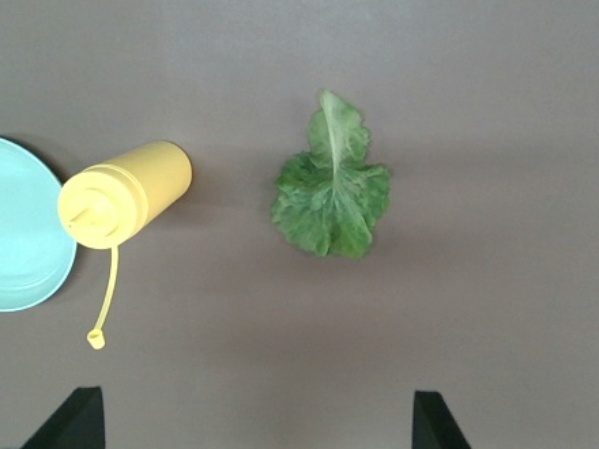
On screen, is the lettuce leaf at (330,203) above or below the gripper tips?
above

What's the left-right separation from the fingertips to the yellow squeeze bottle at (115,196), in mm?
124 mm left

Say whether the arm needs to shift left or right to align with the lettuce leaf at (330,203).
right

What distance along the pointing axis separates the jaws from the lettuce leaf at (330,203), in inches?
14.9 in

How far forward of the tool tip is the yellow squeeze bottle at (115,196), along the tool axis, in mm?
237 mm

